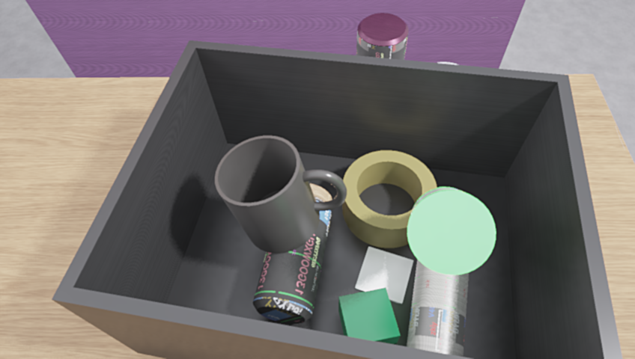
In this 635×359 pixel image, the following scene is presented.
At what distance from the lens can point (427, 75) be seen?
0.455 m

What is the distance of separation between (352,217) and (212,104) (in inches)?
8.83

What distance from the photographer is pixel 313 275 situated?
0.455 meters

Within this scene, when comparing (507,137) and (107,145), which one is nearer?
(507,137)

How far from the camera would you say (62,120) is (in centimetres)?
66.3

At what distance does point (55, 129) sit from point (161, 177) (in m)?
0.320

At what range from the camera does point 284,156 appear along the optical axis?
447mm

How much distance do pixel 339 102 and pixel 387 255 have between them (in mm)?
187

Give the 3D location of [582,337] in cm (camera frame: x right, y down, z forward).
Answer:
(19.3, 11.5, 32.0)

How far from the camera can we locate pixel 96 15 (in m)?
1.013

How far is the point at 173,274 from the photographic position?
0.502m

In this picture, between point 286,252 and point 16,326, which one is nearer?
point 286,252

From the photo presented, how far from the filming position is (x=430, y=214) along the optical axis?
0.326 meters

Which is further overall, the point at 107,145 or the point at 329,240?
the point at 107,145

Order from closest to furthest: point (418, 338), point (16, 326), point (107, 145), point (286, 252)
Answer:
point (418, 338), point (286, 252), point (16, 326), point (107, 145)

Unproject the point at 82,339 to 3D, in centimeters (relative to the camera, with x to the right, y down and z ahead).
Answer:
(-25.5, 17.4, 47.7)

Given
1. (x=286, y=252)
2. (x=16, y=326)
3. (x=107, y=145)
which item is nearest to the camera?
(x=286, y=252)

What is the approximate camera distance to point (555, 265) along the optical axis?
38.2 centimetres

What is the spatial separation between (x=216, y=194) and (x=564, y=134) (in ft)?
1.313

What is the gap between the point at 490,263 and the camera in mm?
505

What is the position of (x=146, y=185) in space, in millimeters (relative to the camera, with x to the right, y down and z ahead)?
(-163, 5, 417)

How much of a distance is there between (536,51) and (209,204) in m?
1.634

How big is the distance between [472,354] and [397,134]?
0.259 metres
